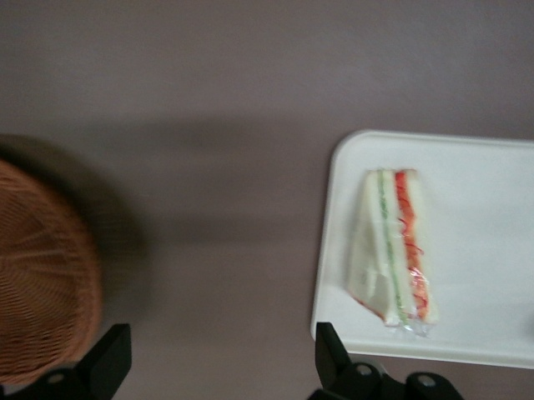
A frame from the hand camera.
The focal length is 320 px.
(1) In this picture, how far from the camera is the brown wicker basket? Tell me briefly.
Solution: Roughly 14.9 inches.
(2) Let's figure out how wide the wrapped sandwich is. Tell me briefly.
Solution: Looks like 3.0 inches.
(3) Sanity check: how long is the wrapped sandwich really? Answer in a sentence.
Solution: I make the wrapped sandwich about 6.0 inches.
